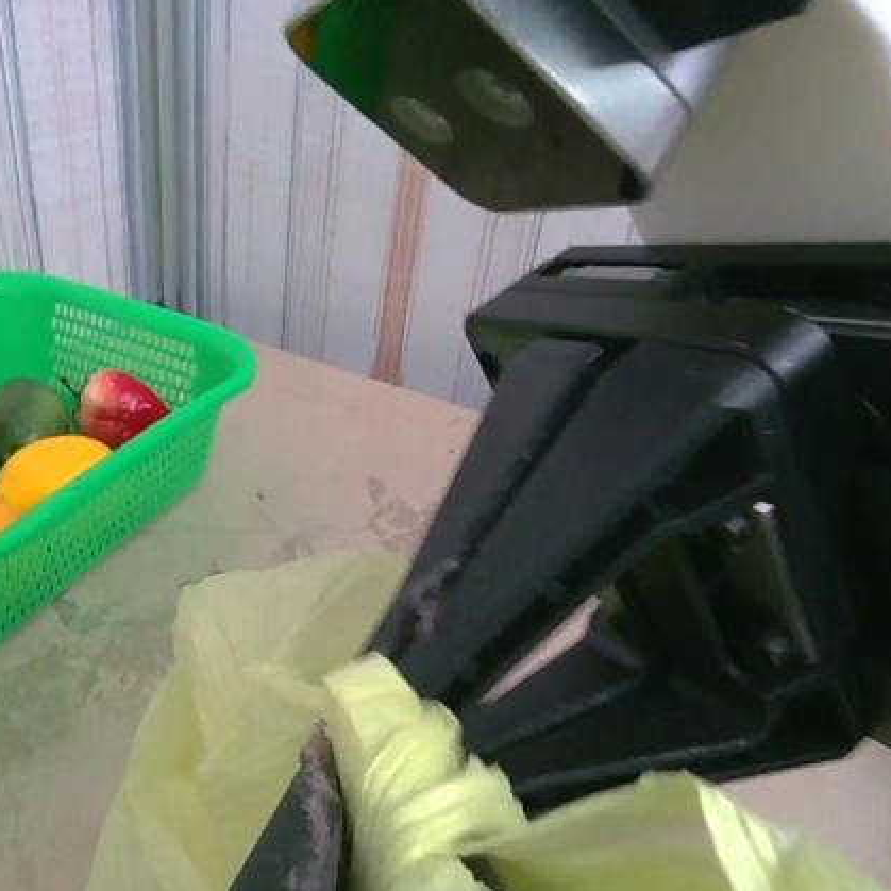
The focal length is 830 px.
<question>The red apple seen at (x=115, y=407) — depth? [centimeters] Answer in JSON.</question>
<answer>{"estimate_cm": 58}</answer>
